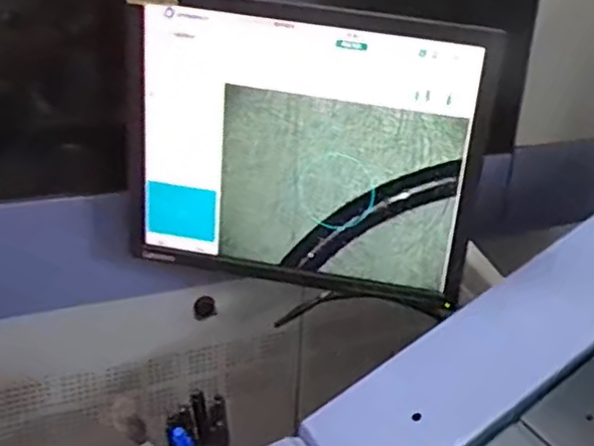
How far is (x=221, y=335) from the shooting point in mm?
1085

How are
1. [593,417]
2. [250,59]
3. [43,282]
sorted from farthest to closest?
1. [43,282]
2. [250,59]
3. [593,417]

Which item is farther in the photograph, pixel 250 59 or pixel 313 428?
pixel 250 59

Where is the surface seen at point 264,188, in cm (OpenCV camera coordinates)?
(-3.4, -3.8, 75.1)

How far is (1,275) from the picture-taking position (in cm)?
86.8

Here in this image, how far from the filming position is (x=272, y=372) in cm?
114.6

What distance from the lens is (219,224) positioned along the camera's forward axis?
2.554ft

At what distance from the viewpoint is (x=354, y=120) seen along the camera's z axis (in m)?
0.705

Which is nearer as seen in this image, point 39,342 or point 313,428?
point 313,428

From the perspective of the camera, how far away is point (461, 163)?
693mm

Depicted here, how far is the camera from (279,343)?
1.132 m

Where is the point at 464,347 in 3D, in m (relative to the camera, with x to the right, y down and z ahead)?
(0.168, 0.124, 0.692)

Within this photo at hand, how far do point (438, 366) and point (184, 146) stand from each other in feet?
1.173

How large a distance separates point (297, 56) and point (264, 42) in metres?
0.037

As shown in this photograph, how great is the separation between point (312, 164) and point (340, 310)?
0.539 meters

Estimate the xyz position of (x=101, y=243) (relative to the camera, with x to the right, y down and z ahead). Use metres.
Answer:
(-0.241, 0.023, 0.901)

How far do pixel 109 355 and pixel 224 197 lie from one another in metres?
0.375

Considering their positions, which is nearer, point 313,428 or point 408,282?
point 313,428

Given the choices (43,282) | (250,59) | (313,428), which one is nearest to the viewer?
(313,428)

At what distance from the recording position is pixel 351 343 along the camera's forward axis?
4.074 ft

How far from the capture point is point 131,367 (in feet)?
3.438

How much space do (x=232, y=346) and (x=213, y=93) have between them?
479 millimetres

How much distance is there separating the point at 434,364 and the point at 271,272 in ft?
0.704
